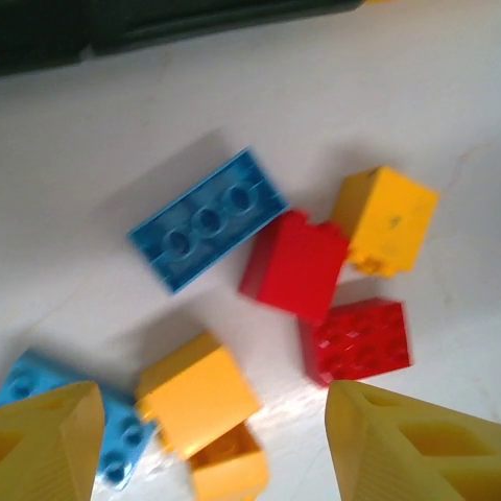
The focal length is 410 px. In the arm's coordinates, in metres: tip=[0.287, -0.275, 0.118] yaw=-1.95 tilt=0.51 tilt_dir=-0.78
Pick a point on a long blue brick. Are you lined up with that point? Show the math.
Long blue brick: pixel (207, 218)
Where the gripper would land: (167, 330)
Gap right in the picture: about 0.015 m
Gap up in the picture: about 0.050 m
Picture right, in the arm's axes = (cos(yaw), sin(yaw)) = (cos(-1.95), sin(-1.95)) = (-0.370, -0.929)
Picture up, in the arm's axes = (-sin(yaw), cos(yaw)) = (0.929, -0.370)
Move = gap right * picture right + gap up * picture up = 0.015 * (-0.370, -0.929) + 0.050 * (0.929, -0.370) = (0.041, -0.032) m
New position = tip + move = (0.287, -0.275) + (0.041, -0.032) = (0.328, -0.307) m
Distance to move = sqrt(0.041^2 + (-0.032)^2) = 0.052 m
Lined up (within 0.02 m)? 0.052 >= 0.02, so no
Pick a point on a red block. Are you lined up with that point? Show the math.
Red block: pixel (295, 266)
Where the gripper would land: (167, 330)
Gap right in the picture: about 0.050 m
Gap up in the picture: about 0.029 m
Picture right, in the arm's axes = (cos(yaw), sin(yaw)) = (cos(-1.95), sin(-1.95)) = (-0.370, -0.929)
Picture up, in the arm's axes = (-sin(yaw), cos(yaw)) = (0.929, -0.370)
Move = gap right * picture right + gap up * picture up = 0.050 * (-0.370, -0.929) + 0.029 * (0.929, -0.370) = (0.008, -0.057) m
New position = tip + move = (0.287, -0.275) + (0.008, -0.057) = (0.295, -0.332) m
Distance to move = sqrt(0.008^2 + (-0.057)^2) = 0.058 m
Lined up (within 0.02 m)? 0.058 >= 0.02, so no
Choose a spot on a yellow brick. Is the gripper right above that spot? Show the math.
Yellow brick: pixel (197, 392)
Where the gripper would land: (167, 330)
Gap right in the picture: about 0.008 m
Gap up in the picture: about -0.020 m
Picture right, in the arm's axes = (cos(yaw), sin(yaw)) = (cos(-1.95), sin(-1.95)) = (-0.370, -0.929)
Picture up, in the arm's axes = (-sin(yaw), cos(yaw)) = (0.929, -0.370)
Move = gap right * picture right + gap up * picture up = 0.008 * (-0.370, -0.929) + (-0.020) * (0.929, -0.370) = (-0.022, 0.000) m
New position = tip + move = (0.287, -0.275) + (-0.022, 0.000) = (0.265, -0.275) m
Distance to move = sqrt((-0.022)^2 + 0.000^2) = 0.022 m
Lined up (within 0.02 m)? 0.022 >= 0.02, so no
